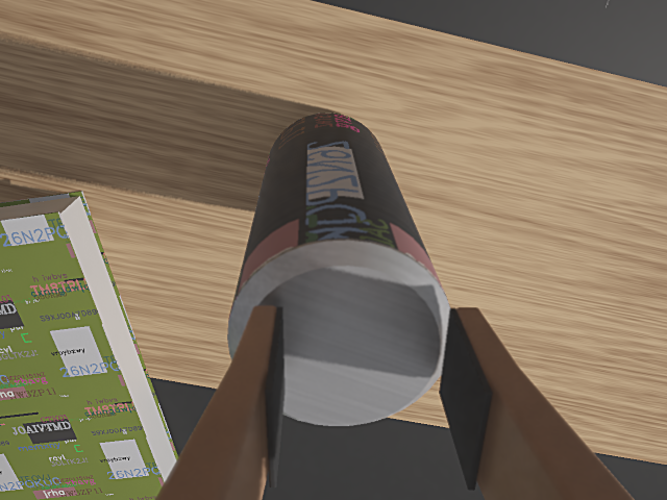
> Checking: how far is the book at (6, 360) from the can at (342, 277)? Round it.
22 centimeters
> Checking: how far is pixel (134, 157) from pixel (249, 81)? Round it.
6 centimeters
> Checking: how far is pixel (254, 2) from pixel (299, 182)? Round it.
10 centimeters
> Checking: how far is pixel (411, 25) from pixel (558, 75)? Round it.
7 centimeters
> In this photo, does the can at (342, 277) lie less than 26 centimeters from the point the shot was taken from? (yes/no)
yes
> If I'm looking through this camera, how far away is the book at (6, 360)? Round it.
25 centimeters
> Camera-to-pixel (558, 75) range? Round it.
23 centimeters
